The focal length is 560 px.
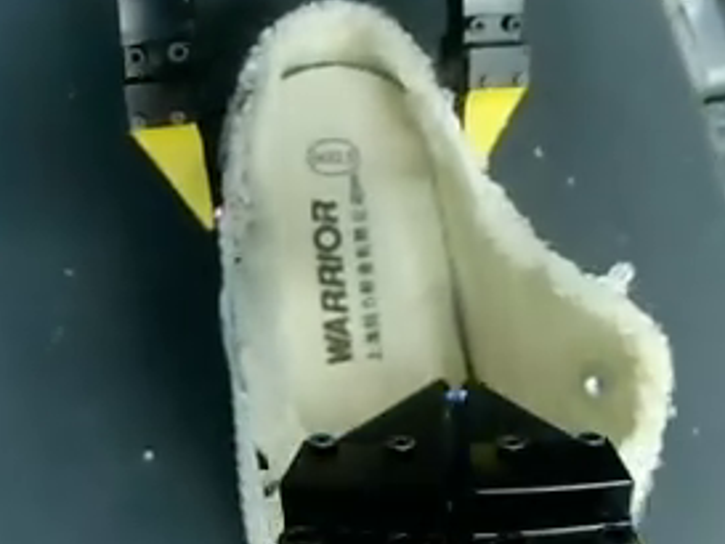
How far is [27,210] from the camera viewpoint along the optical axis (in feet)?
0.585

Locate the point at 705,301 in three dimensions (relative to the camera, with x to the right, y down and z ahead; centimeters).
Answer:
(16.7, 2.0, 24.2)

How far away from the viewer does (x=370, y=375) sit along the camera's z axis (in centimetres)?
17.0

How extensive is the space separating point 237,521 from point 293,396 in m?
0.064

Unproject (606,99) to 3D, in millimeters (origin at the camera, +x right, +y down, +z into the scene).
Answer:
(113, -79, 235)

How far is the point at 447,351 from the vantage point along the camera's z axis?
0.565ft

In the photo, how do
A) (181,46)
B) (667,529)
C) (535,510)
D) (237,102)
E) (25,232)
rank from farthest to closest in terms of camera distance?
1. (667,529)
2. (25,232)
3. (237,102)
4. (181,46)
5. (535,510)

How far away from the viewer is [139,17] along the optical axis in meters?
0.128

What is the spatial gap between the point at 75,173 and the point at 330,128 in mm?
96

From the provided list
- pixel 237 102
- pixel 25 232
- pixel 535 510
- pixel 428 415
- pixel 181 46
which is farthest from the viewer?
pixel 25 232

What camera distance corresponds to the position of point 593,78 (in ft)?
0.769

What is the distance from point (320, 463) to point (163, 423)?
0.119 metres

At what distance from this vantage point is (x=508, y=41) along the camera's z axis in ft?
0.500

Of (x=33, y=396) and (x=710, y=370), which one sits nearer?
(x=33, y=396)

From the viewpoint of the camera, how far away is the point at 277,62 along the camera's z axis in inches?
6.27

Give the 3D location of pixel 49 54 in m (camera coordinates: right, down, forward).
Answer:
(-0.125, -0.077, 0.181)

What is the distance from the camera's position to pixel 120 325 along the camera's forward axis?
185 millimetres

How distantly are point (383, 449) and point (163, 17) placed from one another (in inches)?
4.57

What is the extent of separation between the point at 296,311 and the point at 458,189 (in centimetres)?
6.1

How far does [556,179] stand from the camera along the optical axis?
0.226 metres

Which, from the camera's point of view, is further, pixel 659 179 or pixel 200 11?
pixel 659 179

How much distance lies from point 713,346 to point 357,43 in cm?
22.3
